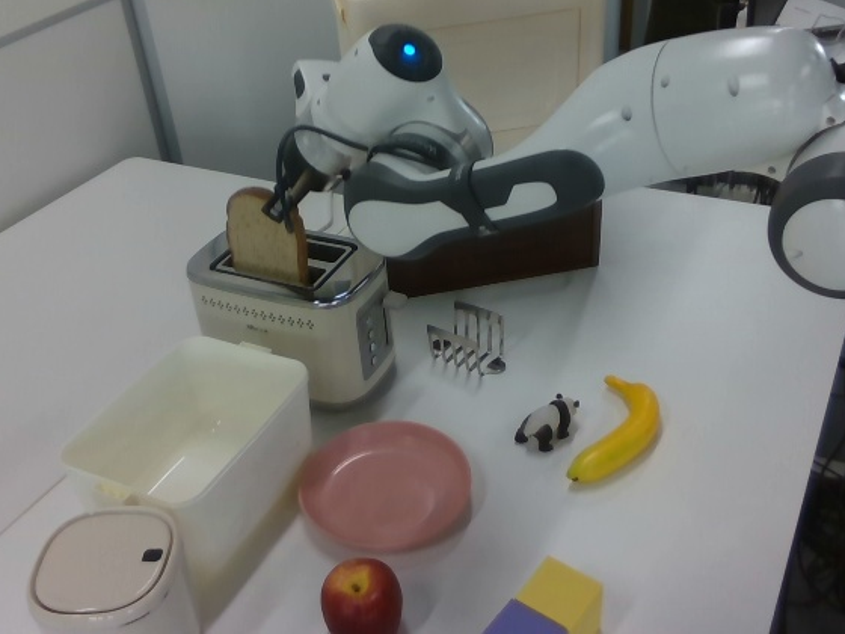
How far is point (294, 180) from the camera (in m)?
1.004
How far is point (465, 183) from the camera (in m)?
0.774
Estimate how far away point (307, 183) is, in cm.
100.0
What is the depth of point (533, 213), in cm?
76.7
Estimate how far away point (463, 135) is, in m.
0.875
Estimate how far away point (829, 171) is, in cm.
60.5
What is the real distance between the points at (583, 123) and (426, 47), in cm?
19.3
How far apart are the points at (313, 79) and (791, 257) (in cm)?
52.3
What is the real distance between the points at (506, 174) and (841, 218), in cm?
25.6
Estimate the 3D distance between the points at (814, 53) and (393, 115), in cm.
36.5
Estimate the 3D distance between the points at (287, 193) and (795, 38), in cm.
55.5
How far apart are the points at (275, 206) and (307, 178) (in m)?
0.058
